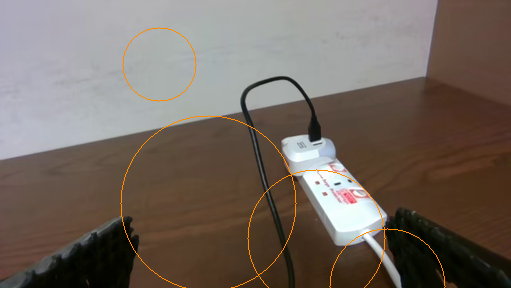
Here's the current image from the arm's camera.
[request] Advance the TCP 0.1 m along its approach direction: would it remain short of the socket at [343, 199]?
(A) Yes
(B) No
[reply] (A)
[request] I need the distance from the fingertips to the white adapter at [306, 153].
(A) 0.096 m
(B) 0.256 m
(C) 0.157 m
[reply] (B)
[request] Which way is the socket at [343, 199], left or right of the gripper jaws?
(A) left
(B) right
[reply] (B)
